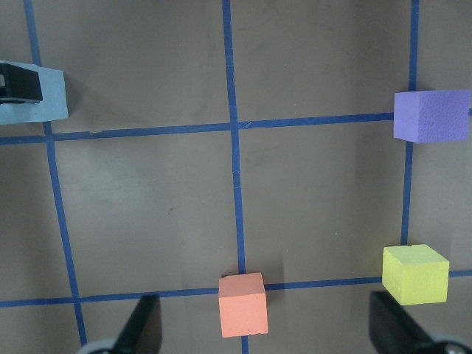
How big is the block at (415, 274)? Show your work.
True size ≈ 8.2 cm
Edges: (415, 245), (415, 304)
Apparent size = 304 - 245 = 59 px
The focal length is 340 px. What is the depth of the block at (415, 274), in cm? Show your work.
Distance = focal length * true size / apparent size = 340 * 8.2 / 59 = 47.3 cm
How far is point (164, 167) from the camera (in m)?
0.462
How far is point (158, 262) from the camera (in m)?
0.491
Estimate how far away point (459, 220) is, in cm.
48.9
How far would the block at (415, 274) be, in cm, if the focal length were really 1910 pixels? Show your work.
Distance = focal length * true size / apparent size = 1910 * 8.2 / 59 = 265.5 cm
